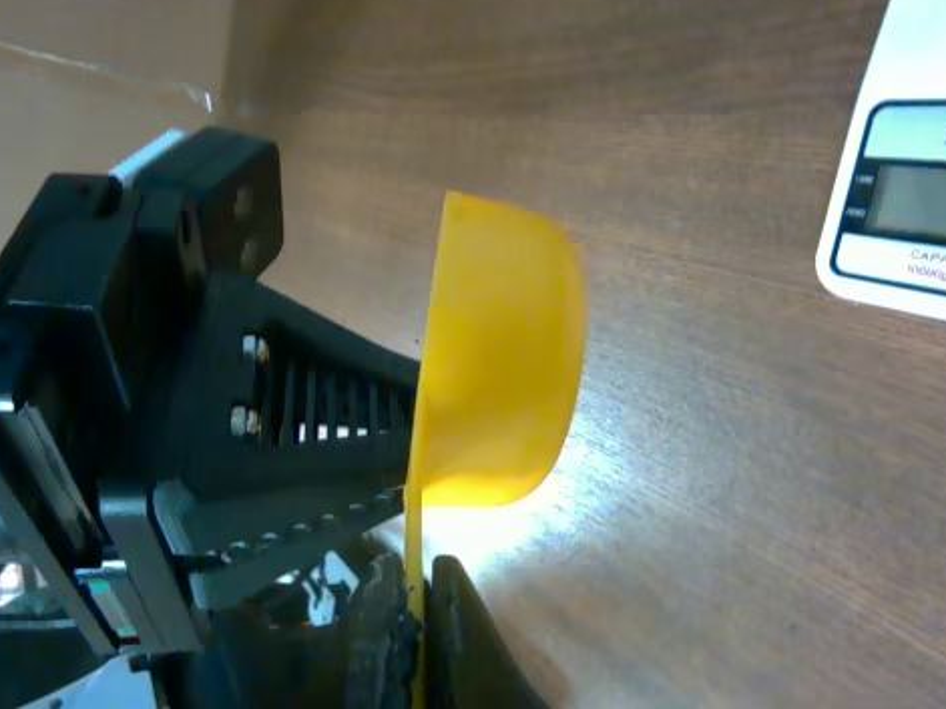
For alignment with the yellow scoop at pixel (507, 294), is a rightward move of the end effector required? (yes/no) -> Yes.
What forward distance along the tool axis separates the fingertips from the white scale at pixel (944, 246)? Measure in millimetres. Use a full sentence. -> The approach depth from the fingertips to the white scale at pixel (944, 246) is about 120 mm.
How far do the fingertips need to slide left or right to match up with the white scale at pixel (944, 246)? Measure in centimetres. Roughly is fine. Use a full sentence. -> The sideways correction needed to align the end effector with the white scale at pixel (944, 246) is 16 cm right.
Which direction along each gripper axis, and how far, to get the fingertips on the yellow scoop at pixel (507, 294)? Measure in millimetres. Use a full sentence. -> The hand-frame displacement from the fingertips to the yellow scoop at pixel (507, 294) is 15 mm right, 29 mm up and 43 mm forward.
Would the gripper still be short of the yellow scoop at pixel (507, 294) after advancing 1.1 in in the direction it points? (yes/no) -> Yes.
